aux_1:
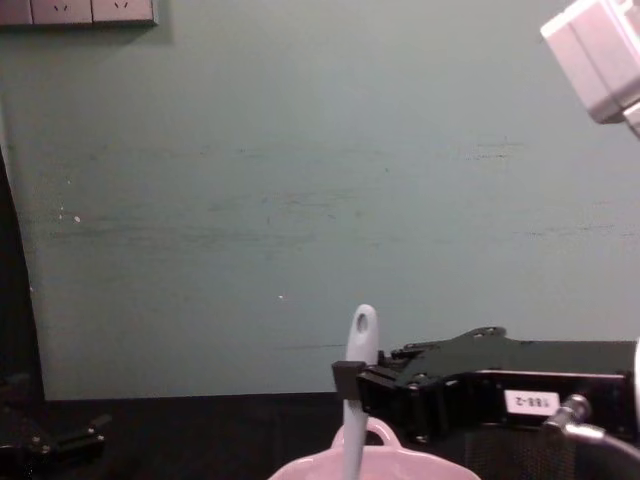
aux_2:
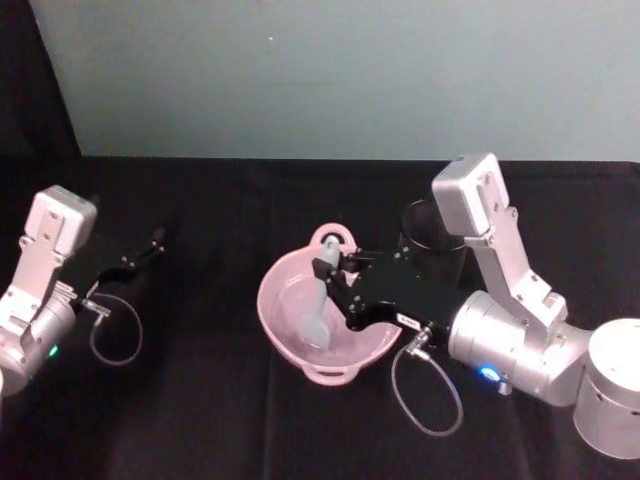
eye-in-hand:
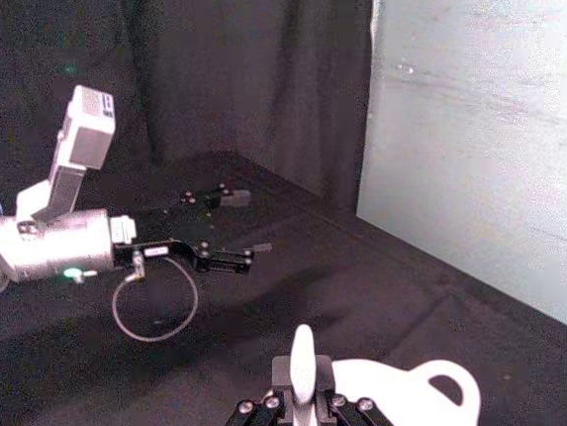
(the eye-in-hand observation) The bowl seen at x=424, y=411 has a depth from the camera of 29 centimeters.
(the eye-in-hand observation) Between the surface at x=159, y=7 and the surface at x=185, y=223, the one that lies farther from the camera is the surface at x=159, y=7.
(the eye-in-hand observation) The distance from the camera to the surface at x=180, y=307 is 46 centimeters.
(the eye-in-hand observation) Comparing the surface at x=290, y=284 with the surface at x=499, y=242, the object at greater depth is the surface at x=499, y=242.
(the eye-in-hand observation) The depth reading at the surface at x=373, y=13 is 81 centimeters.
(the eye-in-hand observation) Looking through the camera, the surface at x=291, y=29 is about 79 centimeters away.
